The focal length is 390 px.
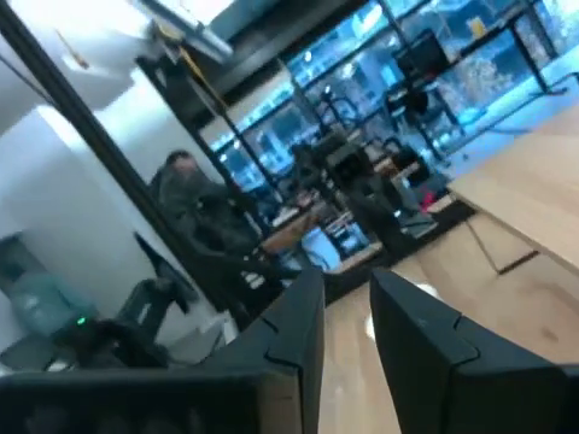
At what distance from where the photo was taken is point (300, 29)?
410.6cm

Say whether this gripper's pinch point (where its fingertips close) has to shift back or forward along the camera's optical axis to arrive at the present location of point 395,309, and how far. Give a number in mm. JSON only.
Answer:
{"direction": "back", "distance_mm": 23}

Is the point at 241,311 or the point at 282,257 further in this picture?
the point at 282,257

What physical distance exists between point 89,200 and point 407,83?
3.33 m

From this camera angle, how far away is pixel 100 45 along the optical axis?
3362 millimetres

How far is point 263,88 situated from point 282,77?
0.767 feet

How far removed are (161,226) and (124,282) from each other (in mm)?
3410

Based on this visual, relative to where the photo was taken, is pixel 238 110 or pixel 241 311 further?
pixel 238 110

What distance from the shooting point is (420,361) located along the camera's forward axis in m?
0.07

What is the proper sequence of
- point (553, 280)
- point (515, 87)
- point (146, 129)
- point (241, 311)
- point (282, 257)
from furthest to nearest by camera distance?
1. point (515, 87)
2. point (146, 129)
3. point (282, 257)
4. point (241, 311)
5. point (553, 280)

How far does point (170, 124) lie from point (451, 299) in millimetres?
3481

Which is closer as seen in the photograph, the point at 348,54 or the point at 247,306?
the point at 247,306

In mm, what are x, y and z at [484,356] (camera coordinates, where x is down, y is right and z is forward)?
(22, 31, 60)

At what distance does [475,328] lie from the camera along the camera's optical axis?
0.229ft

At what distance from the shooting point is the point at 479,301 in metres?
0.49

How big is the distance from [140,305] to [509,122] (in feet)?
13.38

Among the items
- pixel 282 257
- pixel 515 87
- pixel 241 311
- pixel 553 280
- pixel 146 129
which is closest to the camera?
pixel 553 280

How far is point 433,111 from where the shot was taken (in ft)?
13.21

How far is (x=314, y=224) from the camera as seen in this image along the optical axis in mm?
1875

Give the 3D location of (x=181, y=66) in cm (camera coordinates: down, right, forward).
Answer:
(-103.9, -74.1, 277.0)

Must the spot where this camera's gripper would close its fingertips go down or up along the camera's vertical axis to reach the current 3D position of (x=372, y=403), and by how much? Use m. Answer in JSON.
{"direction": "down", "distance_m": 0.204}

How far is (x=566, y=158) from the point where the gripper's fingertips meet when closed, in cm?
33.4

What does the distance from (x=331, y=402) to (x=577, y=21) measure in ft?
16.44

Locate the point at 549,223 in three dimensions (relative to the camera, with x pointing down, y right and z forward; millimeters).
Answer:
(5, 189, 270)

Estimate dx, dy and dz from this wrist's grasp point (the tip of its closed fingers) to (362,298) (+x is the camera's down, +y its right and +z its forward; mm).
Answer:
(134, 118, 619)

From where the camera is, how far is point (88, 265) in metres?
3.87

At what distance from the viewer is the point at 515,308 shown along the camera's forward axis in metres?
0.44
